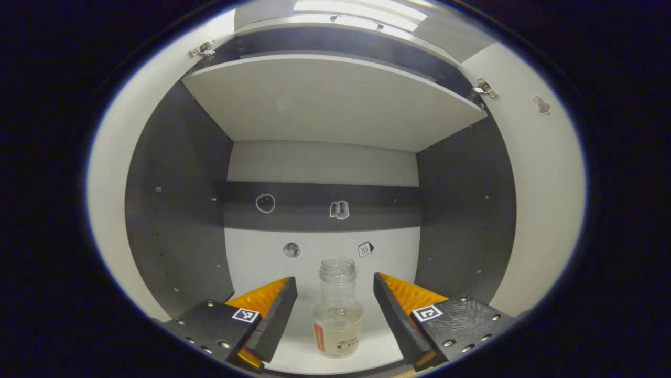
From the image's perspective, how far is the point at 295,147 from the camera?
0.400 m

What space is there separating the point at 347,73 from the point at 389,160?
0.314m

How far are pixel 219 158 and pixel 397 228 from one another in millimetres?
488

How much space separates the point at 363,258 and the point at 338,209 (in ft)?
0.518

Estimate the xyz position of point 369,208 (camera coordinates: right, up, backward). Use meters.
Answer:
(0.086, -0.049, -0.414)

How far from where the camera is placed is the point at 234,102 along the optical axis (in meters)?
0.216

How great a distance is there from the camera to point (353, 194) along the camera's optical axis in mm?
411

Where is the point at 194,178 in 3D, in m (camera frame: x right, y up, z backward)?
(-0.244, 0.025, -0.215)

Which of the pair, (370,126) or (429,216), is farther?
(429,216)

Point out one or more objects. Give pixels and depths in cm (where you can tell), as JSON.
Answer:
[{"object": "cabinet", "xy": [179, 221]}, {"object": "bottle", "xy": [337, 315], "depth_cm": 14.5}, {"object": "white shelf", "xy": [262, 263], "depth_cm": 34.6}]

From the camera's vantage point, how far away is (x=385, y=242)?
16.24 inches

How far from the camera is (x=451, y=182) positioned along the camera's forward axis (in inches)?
12.88

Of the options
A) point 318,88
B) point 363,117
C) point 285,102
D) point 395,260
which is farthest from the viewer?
point 395,260

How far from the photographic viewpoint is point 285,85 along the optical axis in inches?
7.68

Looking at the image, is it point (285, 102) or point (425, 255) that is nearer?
point (285, 102)

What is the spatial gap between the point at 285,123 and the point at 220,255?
1.209 ft

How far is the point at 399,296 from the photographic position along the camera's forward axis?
10.1 cm

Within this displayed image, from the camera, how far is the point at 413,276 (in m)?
0.418
